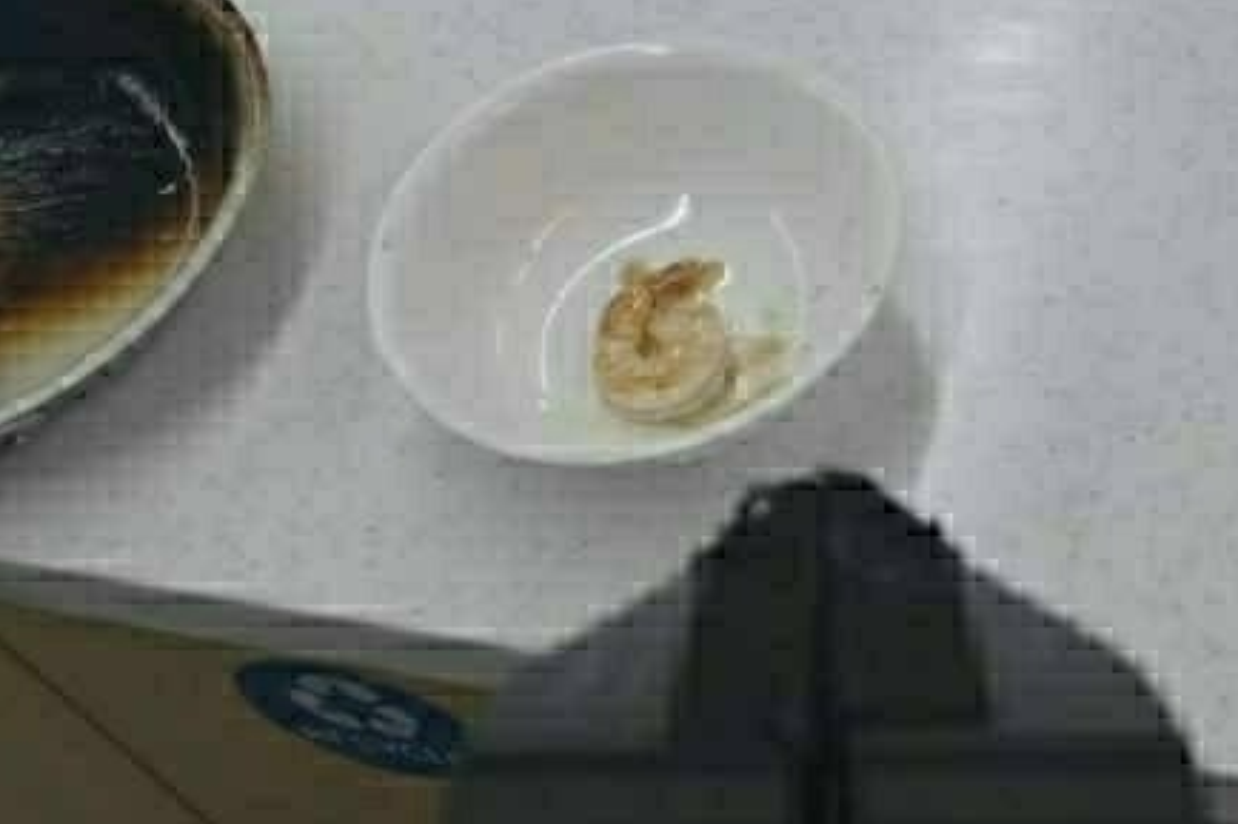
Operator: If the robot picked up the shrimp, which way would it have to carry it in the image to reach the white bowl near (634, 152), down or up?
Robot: Up.
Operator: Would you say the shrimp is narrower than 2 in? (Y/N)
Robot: Y.
